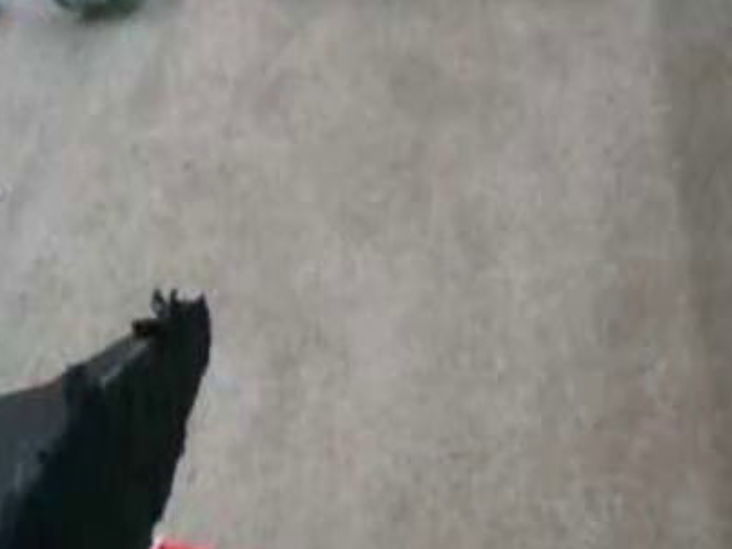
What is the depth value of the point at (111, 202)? Roughly 607 millimeters.
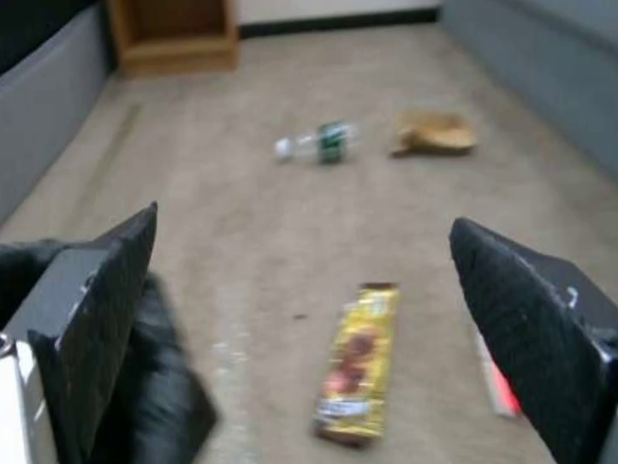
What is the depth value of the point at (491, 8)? Roughly 1284 millimeters.
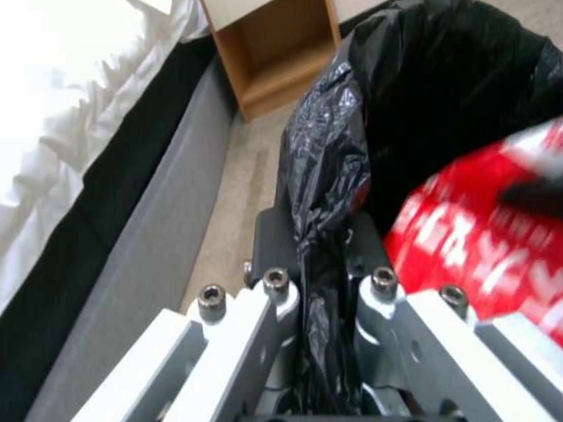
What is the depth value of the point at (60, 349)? Roughly 506 millimeters.
